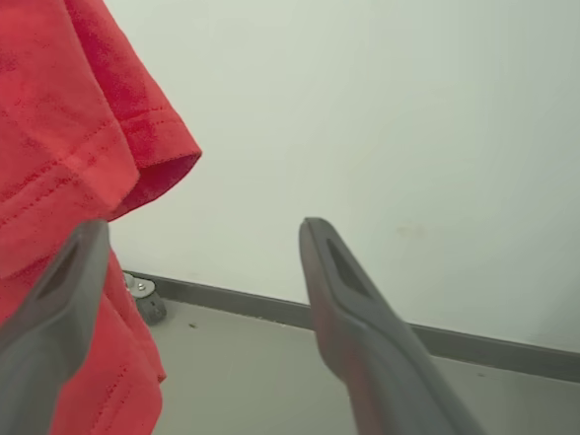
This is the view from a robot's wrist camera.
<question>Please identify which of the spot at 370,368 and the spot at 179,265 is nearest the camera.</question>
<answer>The spot at 370,368.</answer>
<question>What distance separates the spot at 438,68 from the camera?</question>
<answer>~569 millimetres.</answer>
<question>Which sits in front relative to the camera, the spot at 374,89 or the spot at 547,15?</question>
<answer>The spot at 547,15.</answer>
